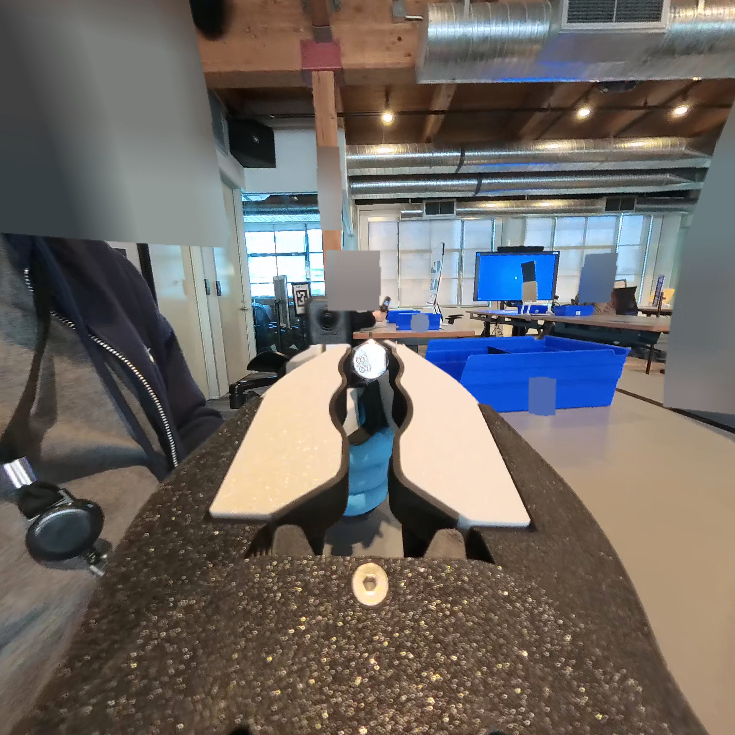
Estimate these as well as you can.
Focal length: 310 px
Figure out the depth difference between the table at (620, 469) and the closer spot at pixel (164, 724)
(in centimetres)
30.9 cm
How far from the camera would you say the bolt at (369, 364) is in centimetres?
12.7 cm
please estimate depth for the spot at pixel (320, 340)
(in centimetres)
30.4 cm
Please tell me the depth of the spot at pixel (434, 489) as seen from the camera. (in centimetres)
7.0 cm
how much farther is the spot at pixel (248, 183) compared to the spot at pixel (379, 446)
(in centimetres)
365.7 cm
